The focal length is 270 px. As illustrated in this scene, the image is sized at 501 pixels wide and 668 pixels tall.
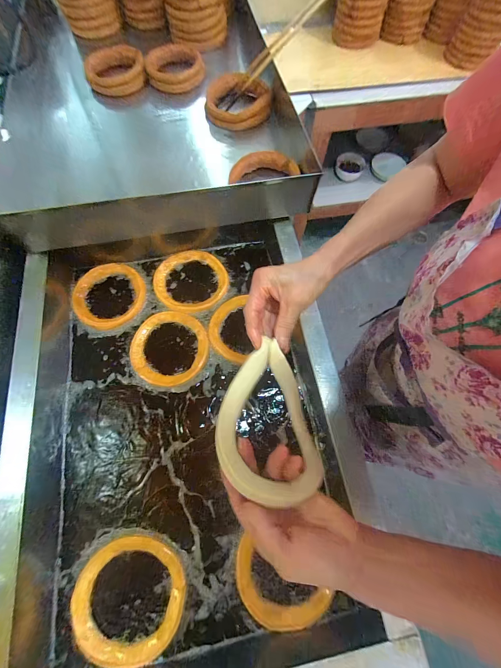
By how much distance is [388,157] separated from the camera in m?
1.380

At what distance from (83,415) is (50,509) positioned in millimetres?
163

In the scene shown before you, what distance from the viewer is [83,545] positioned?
45.5 centimetres

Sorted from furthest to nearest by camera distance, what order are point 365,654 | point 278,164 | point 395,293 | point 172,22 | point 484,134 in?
1. point 395,293
2. point 172,22
3. point 278,164
4. point 365,654
5. point 484,134

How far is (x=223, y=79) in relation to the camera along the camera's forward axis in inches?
28.28

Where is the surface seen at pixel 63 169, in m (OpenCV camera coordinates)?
(-0.863, -0.757, 1.240)

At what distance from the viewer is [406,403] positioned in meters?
0.431

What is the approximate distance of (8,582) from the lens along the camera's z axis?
0.395m

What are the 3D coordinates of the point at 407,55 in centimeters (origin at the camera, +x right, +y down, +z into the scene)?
(63.4, -112.4, 108.4)

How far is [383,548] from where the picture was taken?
0.245 metres

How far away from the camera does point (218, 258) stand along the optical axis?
670mm

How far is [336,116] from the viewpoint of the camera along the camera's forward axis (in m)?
0.930

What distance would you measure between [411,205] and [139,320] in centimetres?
54.6

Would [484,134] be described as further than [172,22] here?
No

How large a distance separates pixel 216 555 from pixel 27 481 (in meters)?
0.351

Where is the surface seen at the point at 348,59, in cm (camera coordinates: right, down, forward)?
(38.6, -107.7, 105.4)

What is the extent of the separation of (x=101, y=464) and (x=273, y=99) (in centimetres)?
89.7

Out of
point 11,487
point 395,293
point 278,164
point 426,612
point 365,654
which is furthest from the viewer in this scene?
point 395,293

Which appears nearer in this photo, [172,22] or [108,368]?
[108,368]

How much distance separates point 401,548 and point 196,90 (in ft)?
3.579

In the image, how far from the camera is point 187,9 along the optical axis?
0.767m

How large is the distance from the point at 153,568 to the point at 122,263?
622 millimetres

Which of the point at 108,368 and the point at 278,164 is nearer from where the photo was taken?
the point at 108,368
